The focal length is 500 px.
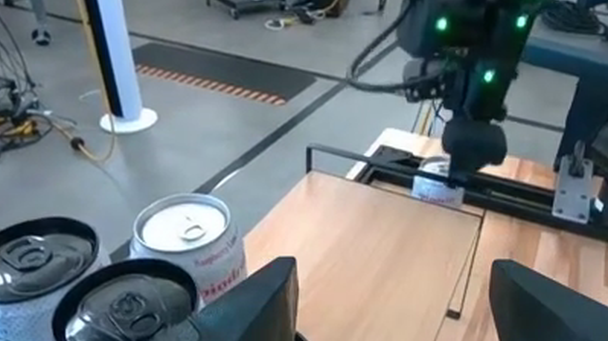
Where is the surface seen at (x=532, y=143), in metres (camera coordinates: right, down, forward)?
(1.262, -0.148, 2.625)

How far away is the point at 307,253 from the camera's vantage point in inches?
17.72

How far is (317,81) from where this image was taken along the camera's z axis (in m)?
3.324

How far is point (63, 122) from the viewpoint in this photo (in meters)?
2.882

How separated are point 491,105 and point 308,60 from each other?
3243mm

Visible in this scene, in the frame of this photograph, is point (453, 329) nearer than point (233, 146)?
Yes

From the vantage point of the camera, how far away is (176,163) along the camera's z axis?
8.222 ft

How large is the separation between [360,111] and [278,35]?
1.476 m

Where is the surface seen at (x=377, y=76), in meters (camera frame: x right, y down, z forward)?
(0.504, -0.633, 3.358)

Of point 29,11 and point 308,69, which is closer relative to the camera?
point 308,69

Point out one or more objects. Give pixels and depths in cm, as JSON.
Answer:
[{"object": "cans", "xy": [108, 314], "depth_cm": 19.3}, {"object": "top board", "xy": [383, 258], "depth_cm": 44.3}]

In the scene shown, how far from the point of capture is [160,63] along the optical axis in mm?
3620

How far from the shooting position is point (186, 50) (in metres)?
3.823

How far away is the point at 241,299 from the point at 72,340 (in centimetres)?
13.2

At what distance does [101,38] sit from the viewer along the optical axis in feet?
8.338

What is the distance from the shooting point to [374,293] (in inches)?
16.00

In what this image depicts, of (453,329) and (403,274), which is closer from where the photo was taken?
(403,274)

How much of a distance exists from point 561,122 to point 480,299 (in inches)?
103.20
